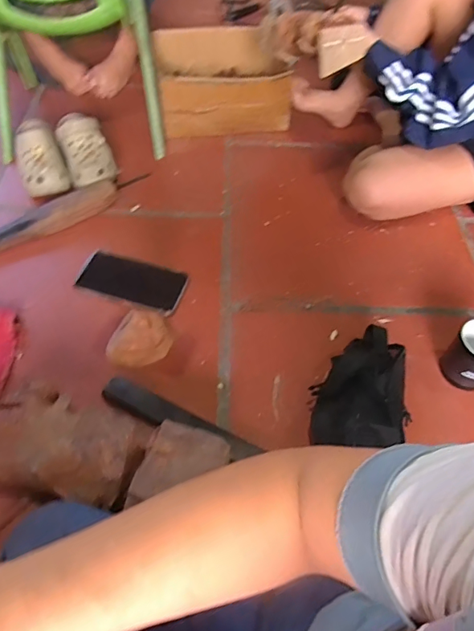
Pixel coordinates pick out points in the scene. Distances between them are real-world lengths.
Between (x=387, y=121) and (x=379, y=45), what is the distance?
0.304 meters

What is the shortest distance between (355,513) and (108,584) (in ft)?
0.437

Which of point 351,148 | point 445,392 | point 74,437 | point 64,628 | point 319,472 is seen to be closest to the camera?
point 64,628

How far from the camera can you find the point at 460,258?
943 millimetres

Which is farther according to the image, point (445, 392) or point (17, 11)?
point (17, 11)

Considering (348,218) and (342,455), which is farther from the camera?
(348,218)

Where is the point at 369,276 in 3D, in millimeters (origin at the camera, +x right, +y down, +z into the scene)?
(257, -76, 904)

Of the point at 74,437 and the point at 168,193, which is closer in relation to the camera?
the point at 74,437

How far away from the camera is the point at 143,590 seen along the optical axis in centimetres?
24.6

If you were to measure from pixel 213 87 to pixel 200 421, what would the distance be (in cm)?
76.1

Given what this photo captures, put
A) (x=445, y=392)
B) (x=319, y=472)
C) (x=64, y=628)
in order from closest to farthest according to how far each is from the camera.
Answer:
(x=64, y=628)
(x=319, y=472)
(x=445, y=392)

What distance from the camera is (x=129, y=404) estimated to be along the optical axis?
706mm

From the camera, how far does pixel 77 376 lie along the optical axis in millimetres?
768

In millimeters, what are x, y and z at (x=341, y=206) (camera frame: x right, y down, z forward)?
(224, -234, 1001)

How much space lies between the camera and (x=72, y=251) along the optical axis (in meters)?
0.888

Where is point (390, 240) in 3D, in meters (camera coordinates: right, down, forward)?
(0.317, -0.155, 0.962)

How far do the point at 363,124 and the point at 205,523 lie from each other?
1121mm

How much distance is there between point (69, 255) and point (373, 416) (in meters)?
0.614

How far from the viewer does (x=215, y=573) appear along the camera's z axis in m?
0.261

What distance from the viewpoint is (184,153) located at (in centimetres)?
109.1

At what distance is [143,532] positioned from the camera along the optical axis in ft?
0.844

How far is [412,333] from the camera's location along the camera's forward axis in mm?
834

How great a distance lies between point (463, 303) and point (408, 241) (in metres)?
0.173
